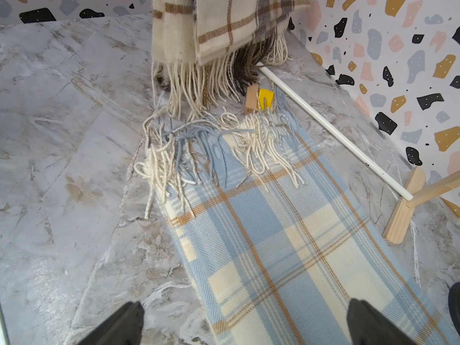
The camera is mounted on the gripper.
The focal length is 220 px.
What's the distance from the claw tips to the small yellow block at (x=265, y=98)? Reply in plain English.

Measured at the fingertips, my distance to the small yellow block at (x=265, y=98) is 0.422 meters.

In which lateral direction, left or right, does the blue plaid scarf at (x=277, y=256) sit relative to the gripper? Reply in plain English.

In this image, the blue plaid scarf at (x=277, y=256) sits on the gripper's right.

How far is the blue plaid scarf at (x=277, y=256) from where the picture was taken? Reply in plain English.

The range from the camera to the blue plaid scarf at (x=277, y=256) is 0.323 meters.

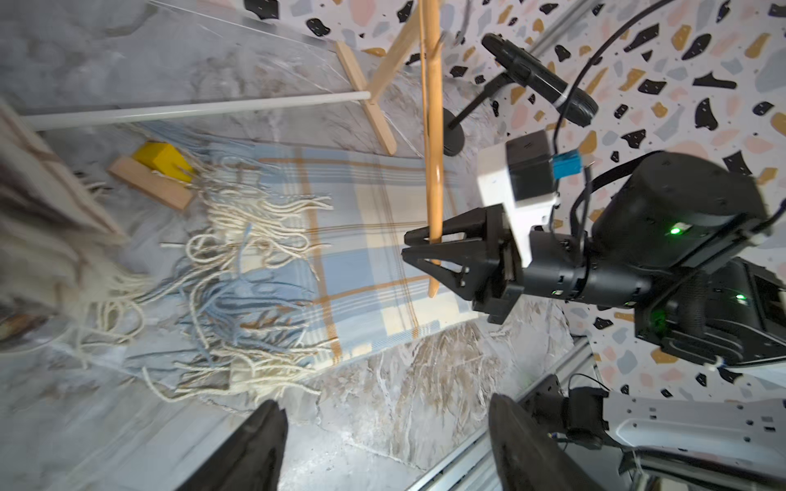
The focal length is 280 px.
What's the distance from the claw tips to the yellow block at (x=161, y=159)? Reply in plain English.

Measured at the fingertips, my distance to the yellow block at (x=161, y=159) is 0.365 meters.

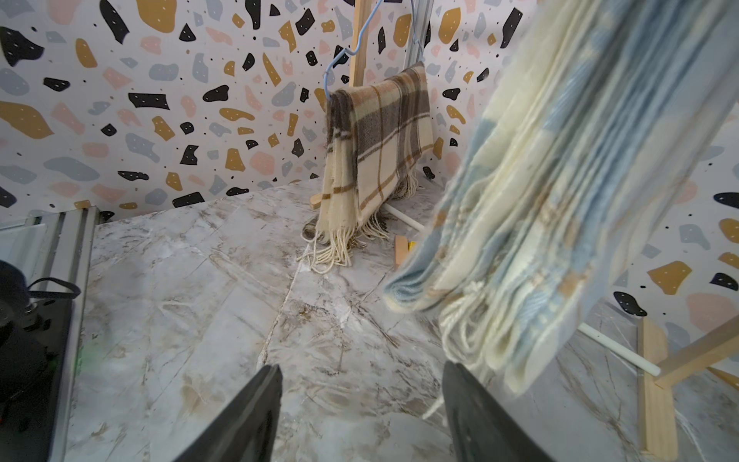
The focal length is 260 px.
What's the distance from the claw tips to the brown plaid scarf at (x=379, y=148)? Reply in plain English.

Measured at the fingertips, my distance to the brown plaid scarf at (x=379, y=148) is 0.351 meters.

